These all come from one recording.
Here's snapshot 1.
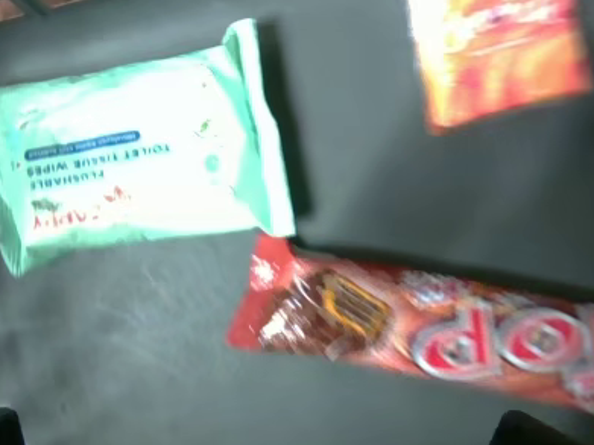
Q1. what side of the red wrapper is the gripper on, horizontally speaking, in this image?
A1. left

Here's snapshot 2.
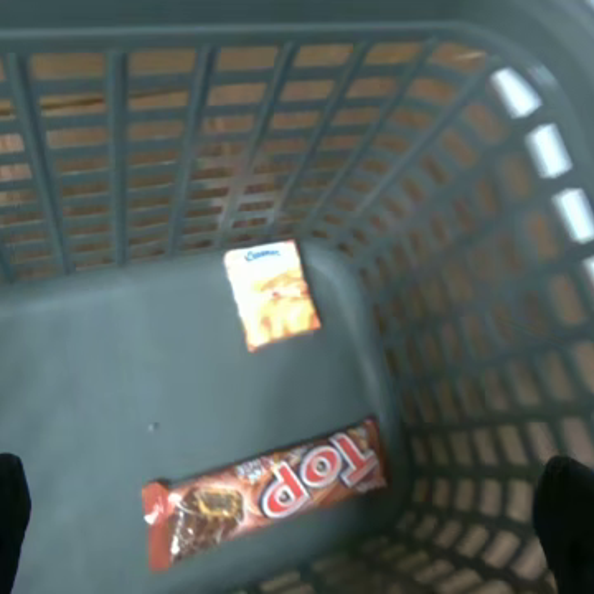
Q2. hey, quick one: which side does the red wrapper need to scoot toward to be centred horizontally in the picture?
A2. right

